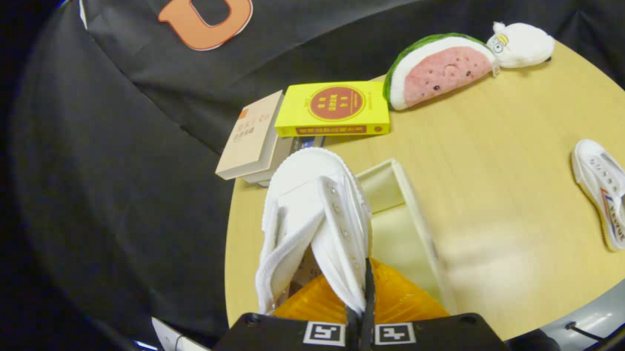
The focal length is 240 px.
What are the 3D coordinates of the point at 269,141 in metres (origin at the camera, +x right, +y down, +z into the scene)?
(-0.105, -0.091, 0.561)

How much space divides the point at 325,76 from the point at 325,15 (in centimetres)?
24.4

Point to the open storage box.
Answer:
(406, 217)

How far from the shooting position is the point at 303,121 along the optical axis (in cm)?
53.5

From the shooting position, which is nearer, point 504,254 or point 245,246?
point 504,254

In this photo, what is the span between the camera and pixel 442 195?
0.378 metres

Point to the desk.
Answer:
[503,180]

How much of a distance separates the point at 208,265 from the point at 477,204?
3.050 ft

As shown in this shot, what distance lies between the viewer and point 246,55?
26.67 inches

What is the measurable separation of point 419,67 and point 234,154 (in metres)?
0.499

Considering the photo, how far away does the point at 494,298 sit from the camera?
0.229 m

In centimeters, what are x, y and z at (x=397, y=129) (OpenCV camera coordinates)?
(19.1, -11.9, 51.3)

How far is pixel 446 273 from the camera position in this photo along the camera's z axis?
0.987ft

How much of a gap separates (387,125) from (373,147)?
0.217 feet

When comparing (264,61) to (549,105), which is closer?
(549,105)

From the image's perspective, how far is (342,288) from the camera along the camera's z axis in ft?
0.341

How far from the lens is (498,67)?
40.2 centimetres

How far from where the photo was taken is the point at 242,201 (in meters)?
0.683
